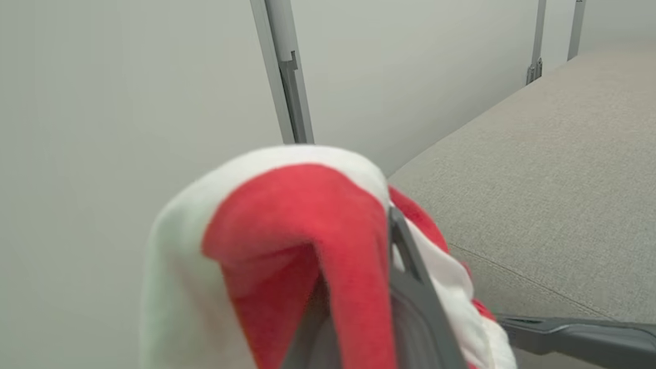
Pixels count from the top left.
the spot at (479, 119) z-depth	74.3 centimetres
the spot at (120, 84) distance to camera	58.0 centimetres
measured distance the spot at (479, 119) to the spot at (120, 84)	58.6 centimetres
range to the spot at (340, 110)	86.9 centimetres
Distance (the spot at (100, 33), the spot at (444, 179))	49.0 centimetres
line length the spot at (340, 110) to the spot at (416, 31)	28.1 centimetres
